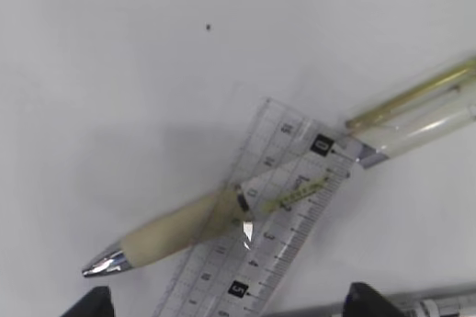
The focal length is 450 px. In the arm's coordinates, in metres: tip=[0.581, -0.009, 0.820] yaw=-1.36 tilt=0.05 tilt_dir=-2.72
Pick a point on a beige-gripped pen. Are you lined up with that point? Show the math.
Beige-gripped pen: pixel (175, 231)
Going straight down, the gripper lands at: (225, 269)
Error right in the picture ≈ -0.014 m
Error up in the picture ≈ 0.010 m
Picture right, in the arm's axes = (cos(yaw), sin(yaw)) = (cos(-1.36), sin(-1.36)) = (0.209, -0.978)
Picture up, in the arm's axes = (-sin(yaw), cos(yaw)) = (0.978, 0.209)
Move = error right × picture right + error up × picture up = -0.014 × (0.209, -0.978) + 0.010 × (0.978, 0.209) = (0.007, 0.016) m
Goal = tip + move = (0.581, -0.009) + (0.007, 0.016) = (0.588, 0.007) m
Distance to move = √(0.007² + 0.016²) = 0.017 m
Lined up (within 0.02 m)? 0.017 < 0.02, so yes
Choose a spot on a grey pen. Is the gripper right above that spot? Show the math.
Grey pen: pixel (449, 313)
Going straight down, the gripper lands at: (225, 269)
Error right in the picture ≈ 0.073 m
Error up in the picture ≈ -0.021 m
Picture right, in the arm's axes = (cos(yaw), sin(yaw)) = (cos(-1.36), sin(-1.36)) = (0.209, -0.978)
Picture up, in the arm's axes = (-sin(yaw), cos(yaw)) = (0.978, 0.209)
Move = error right × picture right + error up × picture up = 0.073 × (0.209, -0.978) + (-0.021) × (0.978, 0.209) = (-0.005, -0.076) m
Goal = tip + move = (0.581, -0.009) + (-0.005, -0.076) = (0.576, -0.085) m
Distance to move = √((-0.005)² + (-0.076)²) = 0.076 m
Lined up (within 0.02 m)? 0.076 ≥ 0.02, so no
